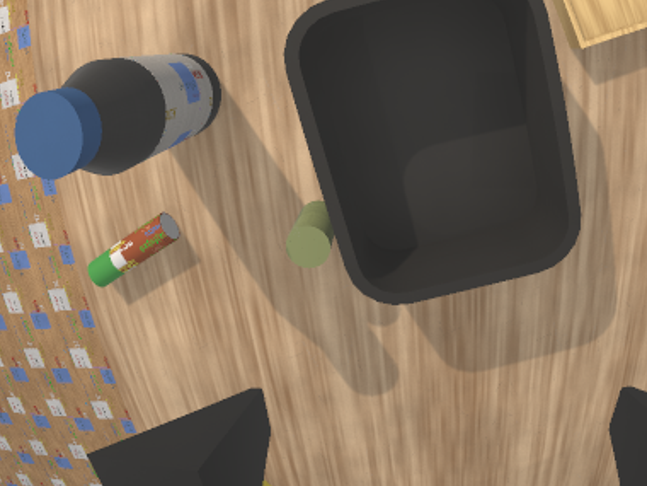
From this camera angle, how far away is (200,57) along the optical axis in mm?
265

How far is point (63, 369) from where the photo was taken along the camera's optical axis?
1191 millimetres

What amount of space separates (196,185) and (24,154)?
0.137 metres

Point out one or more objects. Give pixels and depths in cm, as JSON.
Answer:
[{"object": "bottle", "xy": [116, 115], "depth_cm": 17.4}, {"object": "battery", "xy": [133, 249], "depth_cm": 29.1}, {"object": "cylinder", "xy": [310, 236], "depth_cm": 24.9}, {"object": "bin", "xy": [438, 132], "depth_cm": 26.3}]

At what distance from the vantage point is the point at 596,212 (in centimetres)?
27.0

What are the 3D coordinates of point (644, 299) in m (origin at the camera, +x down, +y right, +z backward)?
(0.035, 0.206, -0.285)

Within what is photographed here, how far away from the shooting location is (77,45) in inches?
10.58

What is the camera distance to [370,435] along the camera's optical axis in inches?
13.56

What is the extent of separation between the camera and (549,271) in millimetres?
287

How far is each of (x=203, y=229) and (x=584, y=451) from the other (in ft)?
1.044

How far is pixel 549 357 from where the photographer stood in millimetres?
308

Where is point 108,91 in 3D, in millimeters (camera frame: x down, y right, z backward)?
(-55, -80, -172)

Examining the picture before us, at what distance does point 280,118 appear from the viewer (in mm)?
273
